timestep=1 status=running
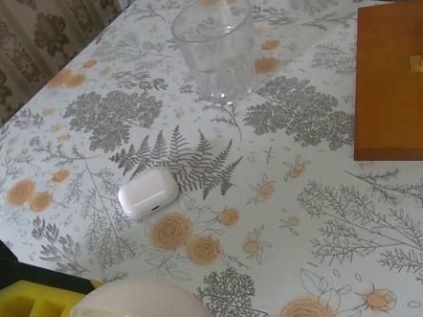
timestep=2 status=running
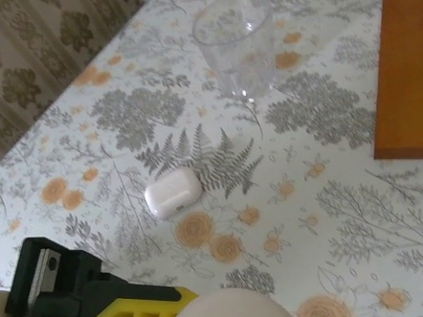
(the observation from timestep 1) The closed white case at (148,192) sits 36.6 cm from the camera.
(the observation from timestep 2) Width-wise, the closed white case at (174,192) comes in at 6.0 cm.
